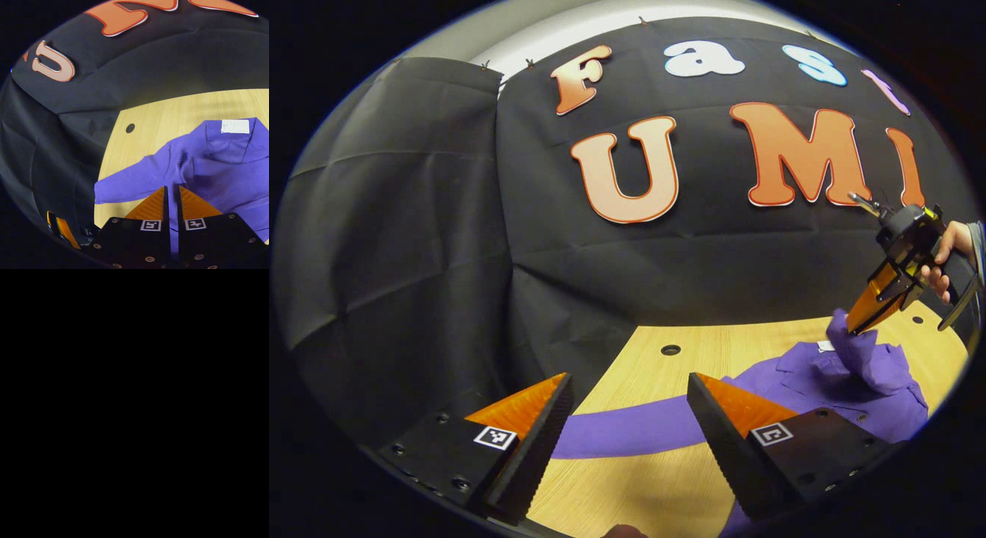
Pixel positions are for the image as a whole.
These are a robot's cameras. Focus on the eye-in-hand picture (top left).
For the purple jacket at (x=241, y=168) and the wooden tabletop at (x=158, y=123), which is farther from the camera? the wooden tabletop
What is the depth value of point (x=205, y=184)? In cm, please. 23.5cm
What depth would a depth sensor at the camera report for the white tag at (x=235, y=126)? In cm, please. 25.8cm
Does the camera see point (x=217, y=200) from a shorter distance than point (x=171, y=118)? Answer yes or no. yes
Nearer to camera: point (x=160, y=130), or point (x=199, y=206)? point (x=199, y=206)
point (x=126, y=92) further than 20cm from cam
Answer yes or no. yes
